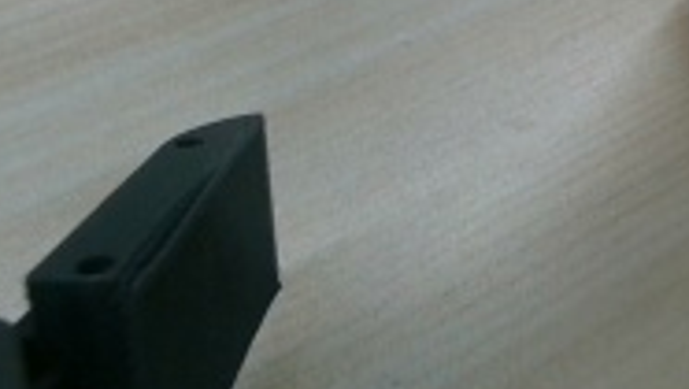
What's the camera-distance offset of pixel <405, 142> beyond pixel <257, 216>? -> 38 mm
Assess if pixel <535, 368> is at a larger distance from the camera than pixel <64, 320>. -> yes
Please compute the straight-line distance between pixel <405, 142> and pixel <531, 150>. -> 22 mm
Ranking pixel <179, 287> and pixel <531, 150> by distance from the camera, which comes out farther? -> pixel <531, 150>
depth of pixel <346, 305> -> 128 mm
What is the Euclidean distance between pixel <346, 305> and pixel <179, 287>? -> 52 mm
